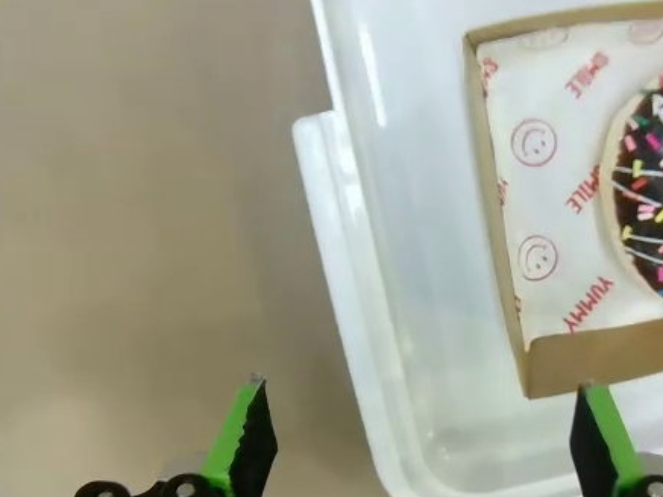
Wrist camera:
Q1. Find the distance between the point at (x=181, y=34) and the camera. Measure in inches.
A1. It's about 8.3 inches away.

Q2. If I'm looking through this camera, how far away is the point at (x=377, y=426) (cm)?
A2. Approximately 20.3 centimeters.

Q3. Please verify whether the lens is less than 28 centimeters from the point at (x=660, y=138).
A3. Yes.

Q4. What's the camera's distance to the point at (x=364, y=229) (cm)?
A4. Close to 19.1 centimeters.

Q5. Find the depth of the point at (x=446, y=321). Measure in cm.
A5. 20.6 centimeters from the camera.

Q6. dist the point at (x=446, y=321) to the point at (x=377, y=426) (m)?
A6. 0.049 meters or so.

